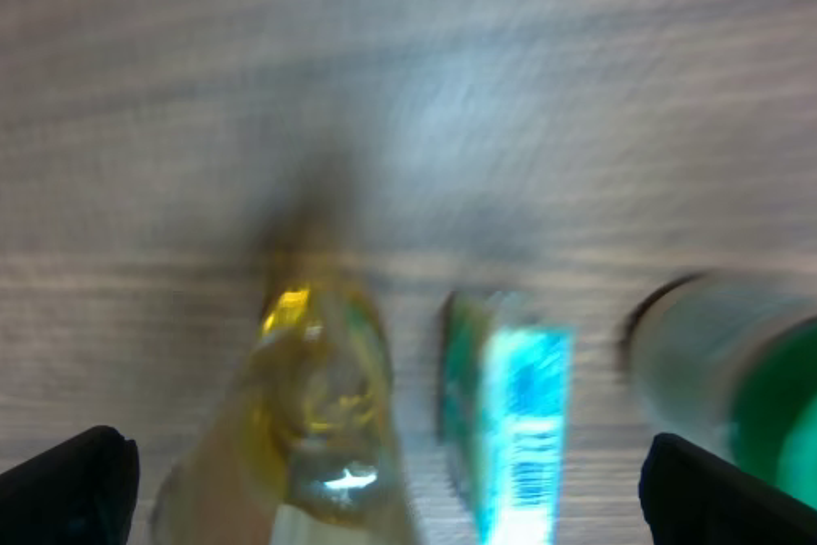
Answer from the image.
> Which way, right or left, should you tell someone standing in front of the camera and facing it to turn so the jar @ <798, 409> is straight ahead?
Left.
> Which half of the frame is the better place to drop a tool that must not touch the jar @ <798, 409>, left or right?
Left.
